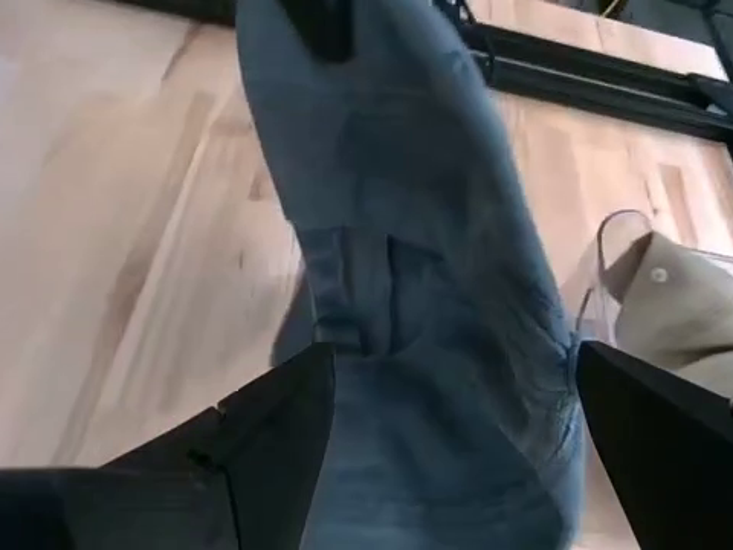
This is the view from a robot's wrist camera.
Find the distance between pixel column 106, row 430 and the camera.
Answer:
Around 270 mm.
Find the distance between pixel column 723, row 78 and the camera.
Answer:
Around 529 mm.
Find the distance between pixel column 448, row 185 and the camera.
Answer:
Around 131 mm.
